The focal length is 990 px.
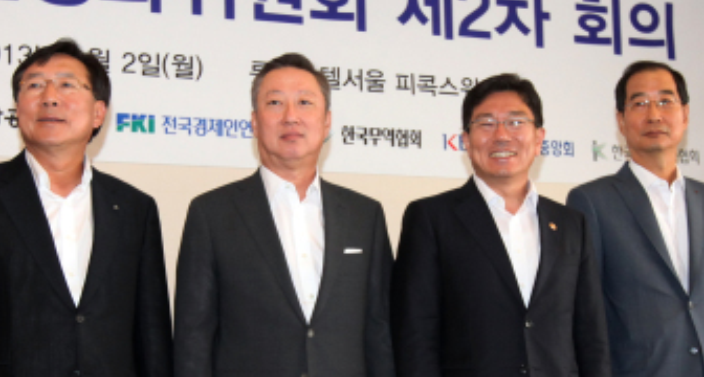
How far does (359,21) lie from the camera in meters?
4.51

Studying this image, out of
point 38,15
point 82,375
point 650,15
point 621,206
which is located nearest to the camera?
point 82,375

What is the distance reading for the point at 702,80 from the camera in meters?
5.14

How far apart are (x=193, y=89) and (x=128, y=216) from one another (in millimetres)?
1646

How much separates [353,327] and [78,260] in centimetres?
74

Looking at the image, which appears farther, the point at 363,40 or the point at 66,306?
the point at 363,40

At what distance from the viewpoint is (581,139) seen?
479 centimetres

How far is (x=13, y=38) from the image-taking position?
3.91 m

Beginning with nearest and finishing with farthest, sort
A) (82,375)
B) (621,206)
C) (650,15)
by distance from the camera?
(82,375), (621,206), (650,15)

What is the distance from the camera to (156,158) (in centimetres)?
406

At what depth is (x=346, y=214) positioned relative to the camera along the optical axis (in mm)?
2739

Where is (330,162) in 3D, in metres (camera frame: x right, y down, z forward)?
(-0.10, -0.11, 4.33)

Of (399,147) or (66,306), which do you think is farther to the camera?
(399,147)

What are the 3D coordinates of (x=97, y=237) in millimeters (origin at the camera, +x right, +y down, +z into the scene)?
(-650, 125, 2475)

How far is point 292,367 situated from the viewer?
8.13ft

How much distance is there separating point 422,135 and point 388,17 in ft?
1.84

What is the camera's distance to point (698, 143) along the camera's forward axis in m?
5.04

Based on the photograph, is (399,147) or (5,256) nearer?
(5,256)

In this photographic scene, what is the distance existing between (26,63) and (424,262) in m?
1.23

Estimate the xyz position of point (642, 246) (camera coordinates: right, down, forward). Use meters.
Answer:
(0.88, 0.18, 3.11)

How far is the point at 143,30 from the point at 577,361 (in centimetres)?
230

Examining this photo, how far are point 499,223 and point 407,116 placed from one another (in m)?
1.68

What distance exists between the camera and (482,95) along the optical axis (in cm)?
299
